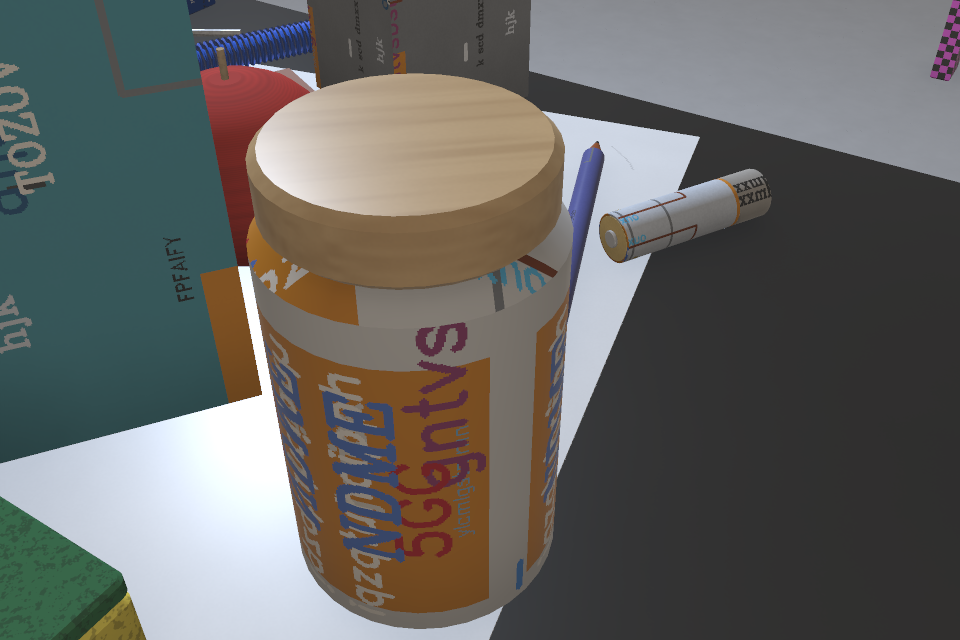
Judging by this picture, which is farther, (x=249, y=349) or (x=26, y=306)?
(x=249, y=349)

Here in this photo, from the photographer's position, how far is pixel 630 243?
336mm

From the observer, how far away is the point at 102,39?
216 mm

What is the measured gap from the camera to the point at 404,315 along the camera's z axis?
16.9 cm

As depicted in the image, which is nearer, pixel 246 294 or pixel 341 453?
pixel 341 453

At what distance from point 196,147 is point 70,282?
48 mm

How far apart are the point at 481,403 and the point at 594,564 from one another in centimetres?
8.2

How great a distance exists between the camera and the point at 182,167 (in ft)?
0.791

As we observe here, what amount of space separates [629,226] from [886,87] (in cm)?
225.8

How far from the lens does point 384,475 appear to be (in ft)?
0.630

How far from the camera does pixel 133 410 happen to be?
0.278 m

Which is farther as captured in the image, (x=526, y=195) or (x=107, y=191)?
(x=107, y=191)

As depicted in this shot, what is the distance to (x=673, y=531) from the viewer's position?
25.4 centimetres

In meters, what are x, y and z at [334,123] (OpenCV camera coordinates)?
(-0.028, -0.037, 0.185)

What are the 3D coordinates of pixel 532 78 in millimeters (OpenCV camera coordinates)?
(25, -117, 470)

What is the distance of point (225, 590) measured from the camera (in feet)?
0.784

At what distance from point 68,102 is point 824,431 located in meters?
0.219
